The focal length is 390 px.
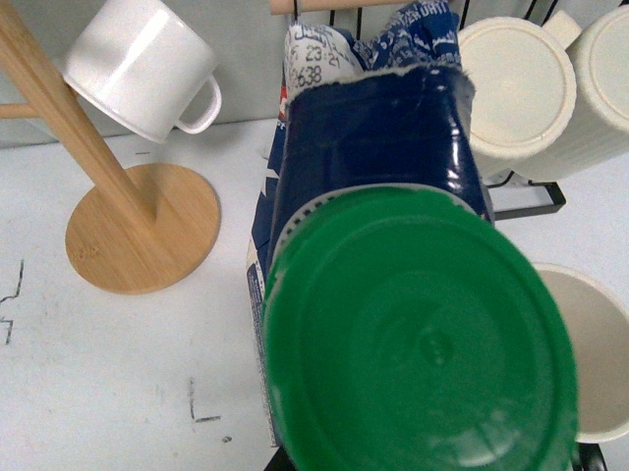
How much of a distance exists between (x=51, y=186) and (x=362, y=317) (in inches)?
15.81

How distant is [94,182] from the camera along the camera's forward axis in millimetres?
266

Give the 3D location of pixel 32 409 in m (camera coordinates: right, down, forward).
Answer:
(-0.195, 0.116, 0.269)

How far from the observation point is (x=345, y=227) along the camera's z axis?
2.39 inches

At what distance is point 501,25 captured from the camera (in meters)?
0.20

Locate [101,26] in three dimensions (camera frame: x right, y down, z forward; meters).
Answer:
(-0.115, -0.116, 0.210)

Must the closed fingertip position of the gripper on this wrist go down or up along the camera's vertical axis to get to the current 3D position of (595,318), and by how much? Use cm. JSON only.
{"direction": "down", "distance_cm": 2.4}

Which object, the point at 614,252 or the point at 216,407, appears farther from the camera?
the point at 614,252

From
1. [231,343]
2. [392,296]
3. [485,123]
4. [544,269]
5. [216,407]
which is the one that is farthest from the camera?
[231,343]

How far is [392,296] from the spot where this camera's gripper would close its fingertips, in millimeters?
43

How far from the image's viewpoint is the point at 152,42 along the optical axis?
21.1 cm

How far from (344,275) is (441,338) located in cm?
1.8

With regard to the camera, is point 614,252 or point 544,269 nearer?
point 544,269

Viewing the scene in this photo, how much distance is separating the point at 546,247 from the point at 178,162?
0.34 meters

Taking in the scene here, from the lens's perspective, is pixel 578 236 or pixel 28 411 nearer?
pixel 28 411

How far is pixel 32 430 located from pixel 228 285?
6.33 inches

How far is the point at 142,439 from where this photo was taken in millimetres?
258

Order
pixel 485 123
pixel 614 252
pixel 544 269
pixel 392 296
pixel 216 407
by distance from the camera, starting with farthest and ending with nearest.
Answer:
1. pixel 614 252
2. pixel 216 407
3. pixel 544 269
4. pixel 485 123
5. pixel 392 296

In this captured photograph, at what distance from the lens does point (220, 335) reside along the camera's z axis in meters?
0.29

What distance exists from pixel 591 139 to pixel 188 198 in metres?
0.29

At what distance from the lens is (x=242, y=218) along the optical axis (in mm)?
346

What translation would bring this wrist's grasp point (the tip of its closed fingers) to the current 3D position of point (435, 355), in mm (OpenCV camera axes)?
(10, -4, -41)

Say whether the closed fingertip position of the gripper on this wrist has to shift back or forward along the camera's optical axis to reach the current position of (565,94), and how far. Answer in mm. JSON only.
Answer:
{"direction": "forward", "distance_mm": 96}

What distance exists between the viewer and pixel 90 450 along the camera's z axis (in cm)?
25.5

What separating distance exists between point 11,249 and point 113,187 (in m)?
0.14

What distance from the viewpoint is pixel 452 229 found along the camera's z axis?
0.06m

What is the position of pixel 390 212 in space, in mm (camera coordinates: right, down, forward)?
(12, -5, 61)
